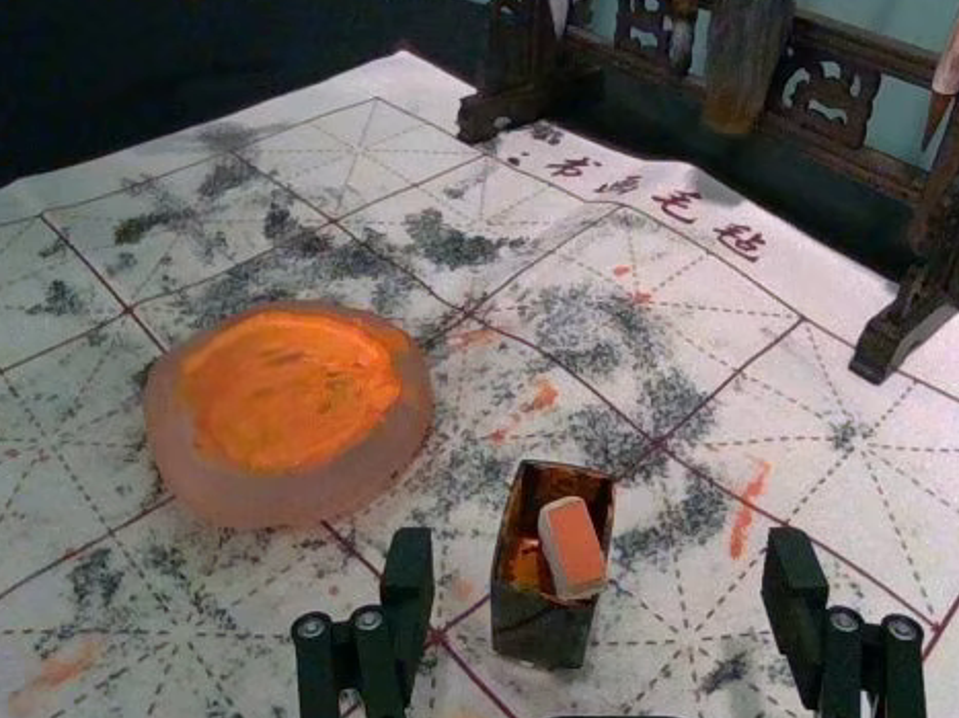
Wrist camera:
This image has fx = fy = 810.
Q: Quick check: width of the small block at 569,542, in inches? Format: JSON
A: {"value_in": 0.5}
Q: How far off is the small block at 569,542 from whoever took this picture, in inches? Format: JSON
A: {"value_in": 6.6}
Q: What is the real-world size of the small block at 569,542 at its longest, in inches? Format: JSON
A: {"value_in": 0.8}
